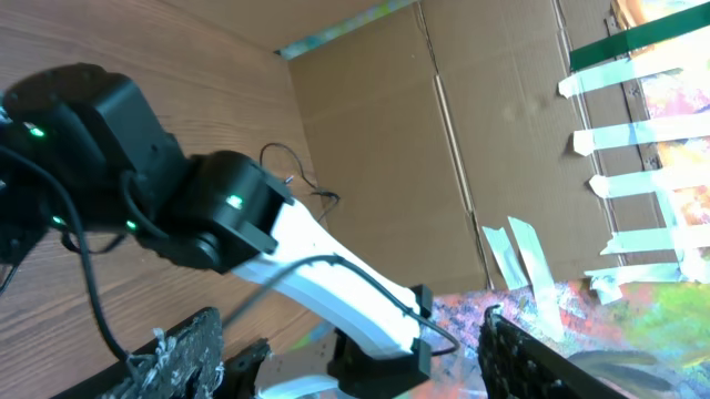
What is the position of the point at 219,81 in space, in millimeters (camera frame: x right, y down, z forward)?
(-327, -283, 856)

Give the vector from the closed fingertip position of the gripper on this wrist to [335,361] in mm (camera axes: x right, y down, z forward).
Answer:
(-23, 153, 320)

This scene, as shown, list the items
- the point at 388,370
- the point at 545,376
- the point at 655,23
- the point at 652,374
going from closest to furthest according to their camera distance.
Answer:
the point at 545,376
the point at 388,370
the point at 655,23
the point at 652,374

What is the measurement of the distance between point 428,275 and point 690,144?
2.229 feet

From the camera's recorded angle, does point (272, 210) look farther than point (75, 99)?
Yes

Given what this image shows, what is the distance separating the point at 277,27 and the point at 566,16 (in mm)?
726

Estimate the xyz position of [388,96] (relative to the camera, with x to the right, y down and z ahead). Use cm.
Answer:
(9.5, -29.9, 104.5)

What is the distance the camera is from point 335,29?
107.9cm

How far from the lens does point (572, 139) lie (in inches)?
34.34

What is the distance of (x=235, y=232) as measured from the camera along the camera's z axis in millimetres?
245

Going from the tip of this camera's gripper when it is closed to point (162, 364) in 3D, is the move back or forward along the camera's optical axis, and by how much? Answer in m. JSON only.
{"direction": "back", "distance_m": 0.028}

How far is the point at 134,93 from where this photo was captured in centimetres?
22.6

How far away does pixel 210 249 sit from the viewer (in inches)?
9.70

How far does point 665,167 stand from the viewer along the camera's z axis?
806 mm

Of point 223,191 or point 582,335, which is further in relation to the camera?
point 582,335

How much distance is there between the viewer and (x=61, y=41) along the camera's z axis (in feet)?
1.816

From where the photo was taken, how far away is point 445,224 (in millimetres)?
1014

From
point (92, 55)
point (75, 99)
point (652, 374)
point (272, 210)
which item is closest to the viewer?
point (75, 99)

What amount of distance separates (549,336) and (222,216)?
3.237ft

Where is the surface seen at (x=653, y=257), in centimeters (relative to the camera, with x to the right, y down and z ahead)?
(69.5, 13.5, 83.3)

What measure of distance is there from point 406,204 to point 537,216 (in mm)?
346

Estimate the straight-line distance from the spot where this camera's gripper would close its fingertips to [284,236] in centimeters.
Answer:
19.2

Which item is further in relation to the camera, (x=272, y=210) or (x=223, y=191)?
(x=272, y=210)

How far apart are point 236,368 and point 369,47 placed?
0.897m

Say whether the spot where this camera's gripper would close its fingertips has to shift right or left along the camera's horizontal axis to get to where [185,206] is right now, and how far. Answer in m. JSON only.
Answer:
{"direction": "left", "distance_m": 0.115}

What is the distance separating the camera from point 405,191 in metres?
1.050

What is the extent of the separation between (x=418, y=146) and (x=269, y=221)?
31.45 inches
